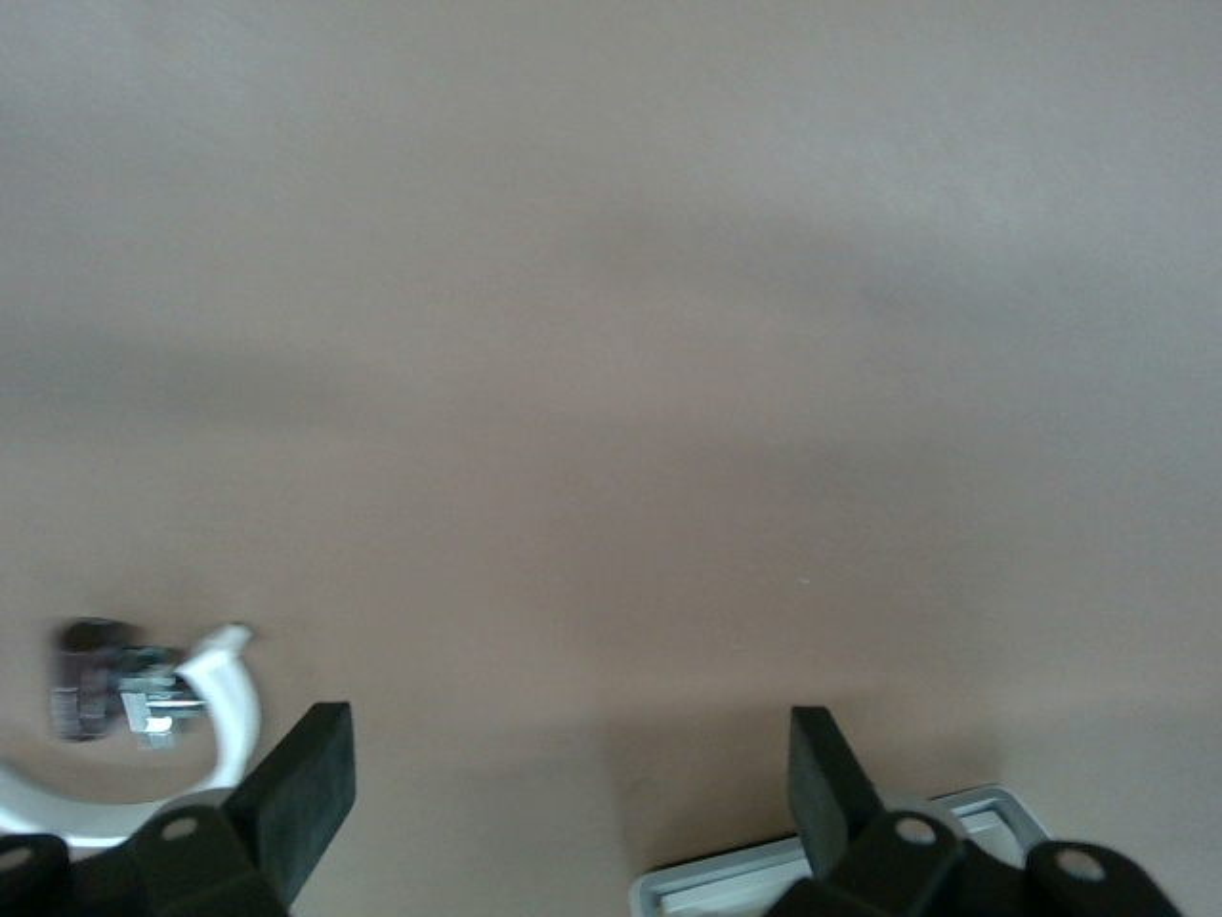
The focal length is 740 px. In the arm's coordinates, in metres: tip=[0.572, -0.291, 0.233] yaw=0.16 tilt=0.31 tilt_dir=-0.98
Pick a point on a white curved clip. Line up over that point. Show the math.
White curved clip: pixel (69, 816)
Going straight down, the gripper lands at: (534, 422)
Error right in the picture: about -0.288 m
Error up in the picture: about -0.225 m
Picture right, in the arm's axes = (cos(yaw), sin(yaw)) = (cos(0.16), sin(0.16)) = (0.987, 0.159)
Picture up, in the arm's axes = (-sin(yaw), cos(yaw)) = (-0.159, 0.987)
Move = error right * picture right + error up * picture up = -0.288 * (0.987, 0.159) + (-0.225) * (-0.159, 0.987) = (-0.248, -0.268) m
Goal = tip + move = (0.572, -0.291) + (-0.248, -0.268) = (0.324, -0.559) m
Distance to move = sqrt((-0.248)^2 + (-0.268)^2) = 0.365 m
Lined up before the move (within 0.02 m)? 0.365 >= 0.02, so no
